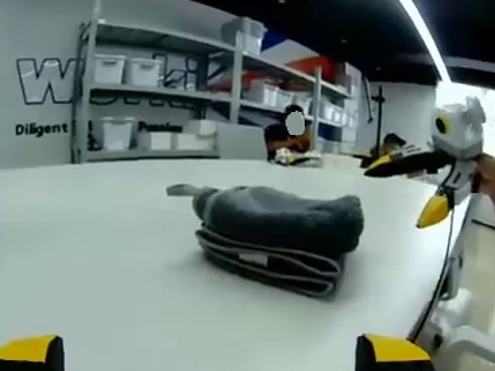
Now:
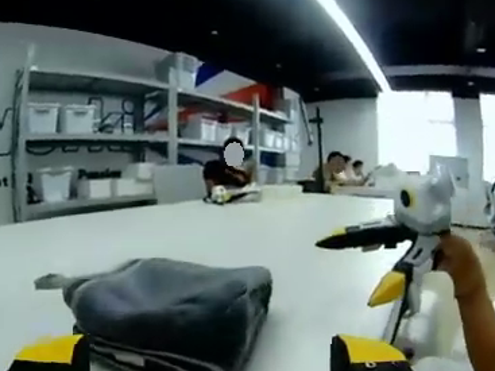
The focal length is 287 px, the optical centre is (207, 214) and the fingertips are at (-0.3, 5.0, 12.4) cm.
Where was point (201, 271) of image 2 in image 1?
[306, 198]
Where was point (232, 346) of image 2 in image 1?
[347, 246]
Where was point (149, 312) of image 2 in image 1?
[284, 213]
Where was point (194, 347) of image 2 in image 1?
[319, 244]
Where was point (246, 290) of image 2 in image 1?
[361, 204]
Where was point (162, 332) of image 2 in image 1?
[292, 231]
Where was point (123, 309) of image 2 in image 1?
[261, 210]
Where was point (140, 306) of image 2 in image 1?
[276, 210]
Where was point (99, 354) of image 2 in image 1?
[223, 254]
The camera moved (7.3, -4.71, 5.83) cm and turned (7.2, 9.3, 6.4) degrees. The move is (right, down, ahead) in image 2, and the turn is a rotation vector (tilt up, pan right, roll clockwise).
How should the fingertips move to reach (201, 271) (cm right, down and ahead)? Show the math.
Same point in image 1: (306, 198)
Lens distortion: too large to triangulate
Depth ≈ 31.0 cm
Right of the camera ≈ -0.6 cm
Down from the camera ≈ 6.3 cm
From the fingertips = (right, down, depth) - fingertips = (-0.6, 6.3, 31.0) - (-0.3, 5.0, 12.4) = (-0.3, 1.3, 18.6) cm
Between the fingers? no
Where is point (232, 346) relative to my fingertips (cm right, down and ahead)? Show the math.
Same point in image 1: (347, 246)
Lens distortion: too large to triangulate
Depth ≈ 19.0 cm
Right of the camera ≈ 1.8 cm
Down from the camera ≈ 9.4 cm
From the fingertips = (right, down, depth) - fingertips = (1.8, 9.4, 19.0) - (-0.3, 5.0, 12.4) = (2.1, 4.4, 6.6) cm
Between the fingers? no
